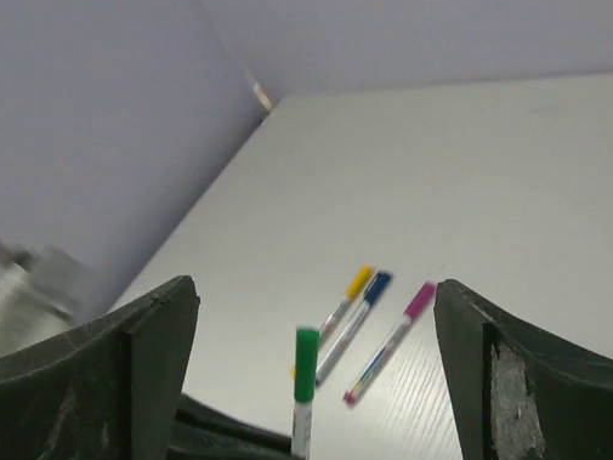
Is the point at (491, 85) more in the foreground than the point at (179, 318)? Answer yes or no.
No.
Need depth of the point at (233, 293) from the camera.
About 61.6 centimeters.
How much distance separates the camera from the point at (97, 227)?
Estimated at 74.8 centimeters.
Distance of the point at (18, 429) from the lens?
About 6.9 centimeters from the camera.
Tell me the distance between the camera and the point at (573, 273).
The depth is 41.4 centimeters.
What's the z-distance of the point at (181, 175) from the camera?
About 84.4 centimeters.
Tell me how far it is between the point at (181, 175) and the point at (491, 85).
About 52.3 centimeters, straight-line.
